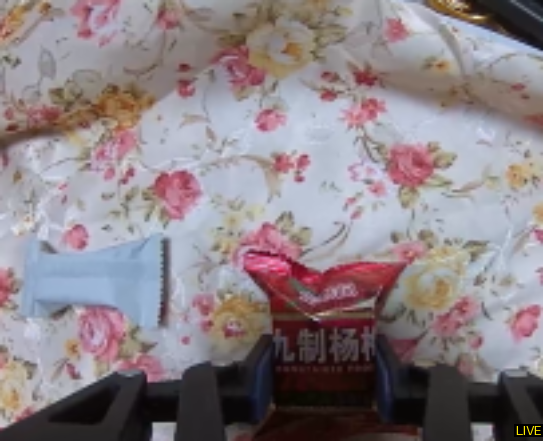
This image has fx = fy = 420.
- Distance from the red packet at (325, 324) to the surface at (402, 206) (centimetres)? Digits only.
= 7.1
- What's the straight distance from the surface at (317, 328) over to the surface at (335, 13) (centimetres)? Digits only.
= 12.7
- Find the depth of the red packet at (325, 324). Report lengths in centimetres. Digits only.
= 13.0
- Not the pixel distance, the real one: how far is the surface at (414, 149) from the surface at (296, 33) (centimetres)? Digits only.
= 7.4
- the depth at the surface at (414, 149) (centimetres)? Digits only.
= 18.1
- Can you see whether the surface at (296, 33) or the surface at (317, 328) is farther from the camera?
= surface at (296, 33)
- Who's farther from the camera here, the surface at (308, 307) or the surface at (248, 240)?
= surface at (248, 240)
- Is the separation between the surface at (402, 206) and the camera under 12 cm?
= no
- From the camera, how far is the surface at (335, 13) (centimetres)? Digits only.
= 16.1
